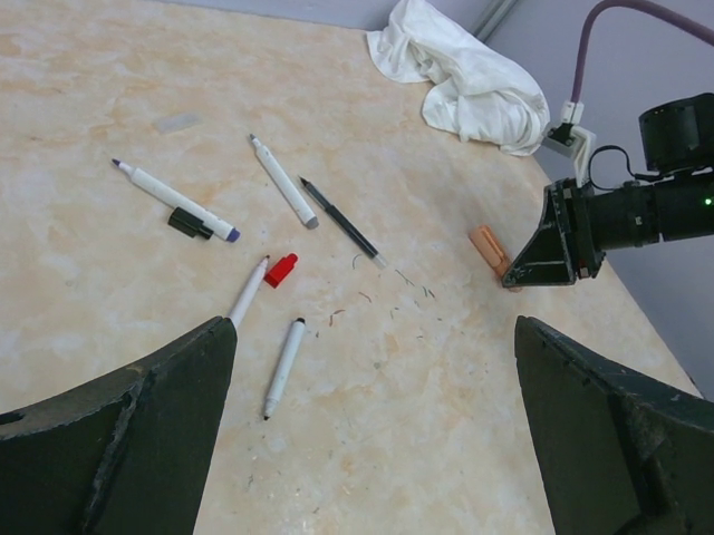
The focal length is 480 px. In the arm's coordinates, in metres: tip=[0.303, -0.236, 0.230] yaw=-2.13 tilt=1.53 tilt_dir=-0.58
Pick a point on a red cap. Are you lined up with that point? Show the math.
Red cap: pixel (281, 268)
Where the gripper would land if it went straight down: (216, 483)
Error right in the image ≈ 0.017 m
Error up in the image ≈ 0.165 m
Image right, in the arm's axes = (cos(yaw), sin(yaw)) = (cos(-2.13), sin(-2.13)) = (-0.531, -0.848)
Image up, in the arm's axes = (-sin(yaw), cos(yaw)) = (0.848, -0.531)
Move = error right * image right + error up * image up = 0.017 * (-0.531, -0.848) + 0.165 * (0.848, -0.531) = (0.131, -0.102) m
New position = tip + move = (0.303, -0.236) + (0.131, -0.102) = (0.434, -0.338) m
Length of the move = sqrt(0.131^2 + (-0.102)^2) = 0.166 m
Lined up (within 0.02 m)? 0.166 >= 0.02, so no
